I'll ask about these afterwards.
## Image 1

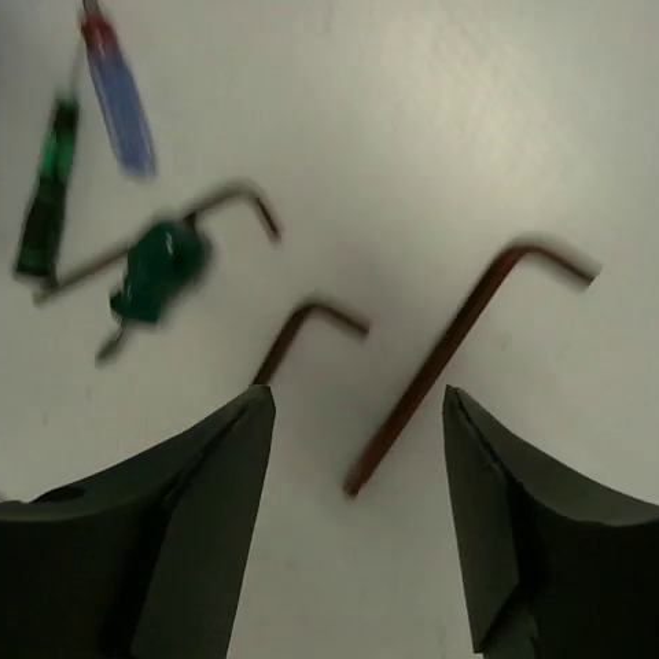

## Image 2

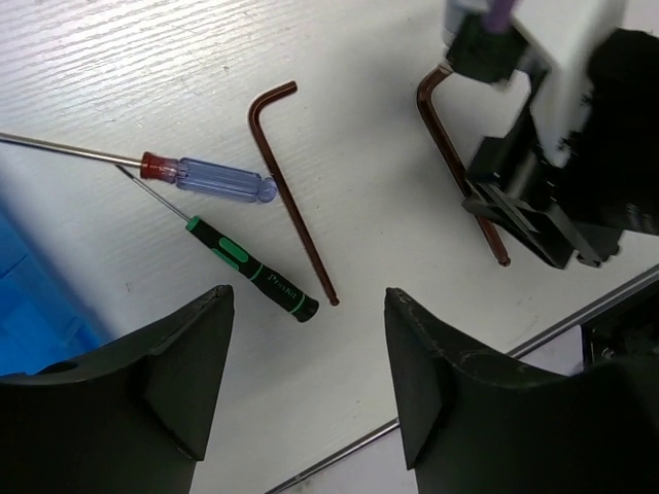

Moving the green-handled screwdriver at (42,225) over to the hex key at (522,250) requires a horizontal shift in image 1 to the right.
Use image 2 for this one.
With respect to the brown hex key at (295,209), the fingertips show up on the right side of the frame.
